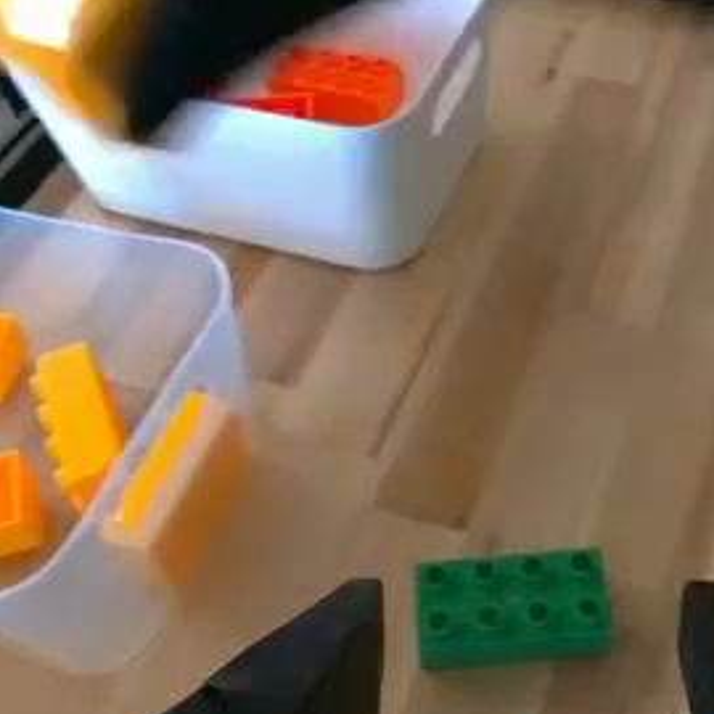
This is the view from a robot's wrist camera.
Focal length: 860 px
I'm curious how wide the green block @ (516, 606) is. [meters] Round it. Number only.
0.04
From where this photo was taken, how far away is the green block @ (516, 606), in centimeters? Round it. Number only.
28
